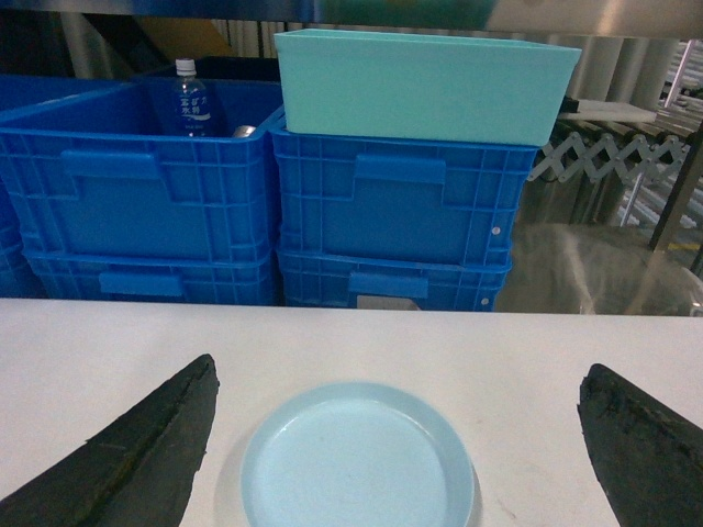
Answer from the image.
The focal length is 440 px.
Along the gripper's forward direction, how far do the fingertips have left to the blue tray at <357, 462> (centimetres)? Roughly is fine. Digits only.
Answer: 16
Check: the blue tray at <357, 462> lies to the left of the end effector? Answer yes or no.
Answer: yes
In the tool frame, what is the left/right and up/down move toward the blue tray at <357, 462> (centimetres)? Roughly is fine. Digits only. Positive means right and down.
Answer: (-1, 26)
